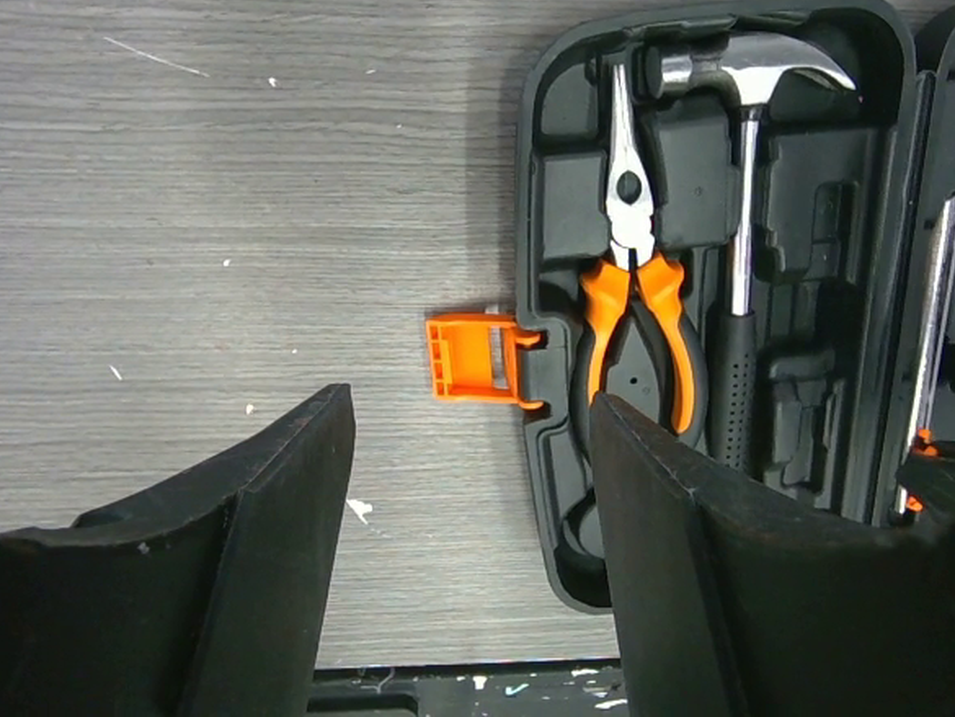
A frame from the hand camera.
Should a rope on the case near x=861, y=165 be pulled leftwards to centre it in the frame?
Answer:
yes
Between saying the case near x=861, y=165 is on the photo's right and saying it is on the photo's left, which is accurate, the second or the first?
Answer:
the first
